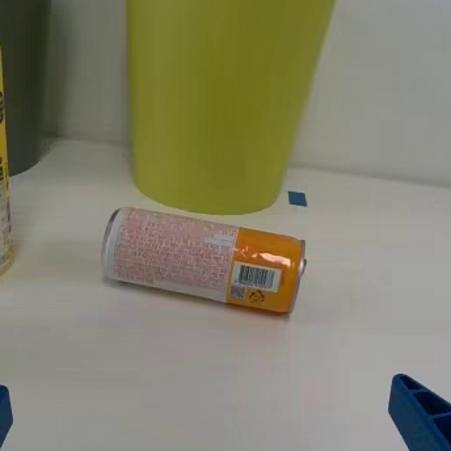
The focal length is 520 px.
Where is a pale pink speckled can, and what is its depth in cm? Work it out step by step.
Location: (205, 258)
Opposite edges: (104, 240), (301, 279)
Size in pixels = sqrt((301 - 104)**2 + (279 - 240)**2) = 201 px
Actual size ~ 13.2 cm
Depth = focal length * actual size / size in pixels = 520 * 13.2 / 201 = 34.1 cm
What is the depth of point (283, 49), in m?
0.431
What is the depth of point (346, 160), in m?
0.645
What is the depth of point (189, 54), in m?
0.425
